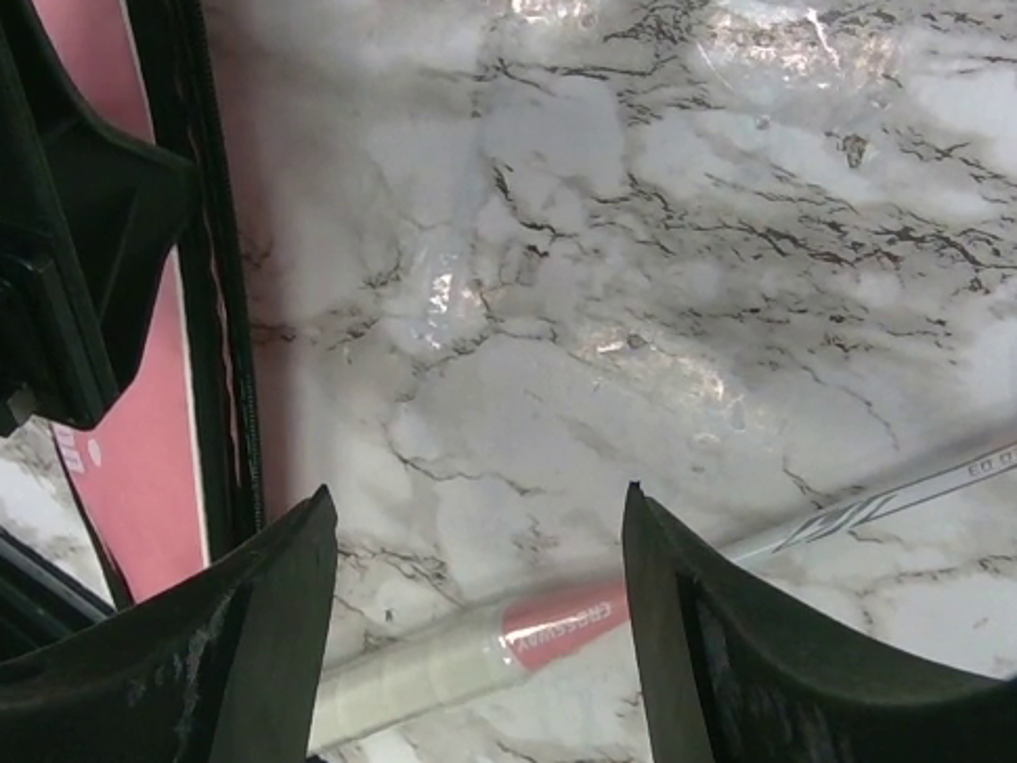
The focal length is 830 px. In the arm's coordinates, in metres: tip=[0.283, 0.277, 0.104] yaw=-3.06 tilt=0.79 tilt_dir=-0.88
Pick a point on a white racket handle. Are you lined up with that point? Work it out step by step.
White racket handle: pixel (456, 663)
Spot straight below the gripper: (652, 408)
Offset right in the picture ≈ -0.054 m
Offset up in the picture ≈ -0.083 m
Picture right, in the arm's axes = (cos(yaw), sin(yaw)) = (cos(-3.06), sin(-3.06)) = (-0.997, -0.082)
Picture up, in the arm's axes = (-sin(yaw), cos(yaw)) = (0.082, -0.997)
Move = offset right × picture right + offset up × picture up = -0.054 × (-0.997, -0.082) + (-0.083) × (0.082, -0.997) = (0.047, 0.087) m
Goal = tip + move = (0.283, 0.277) + (0.047, 0.087) = (0.330, 0.364) m
Distance to move = √(0.047² + 0.087²) = 0.099 m
Lined up (within 0.02 m)? 0.099 ≥ 0.02, so no
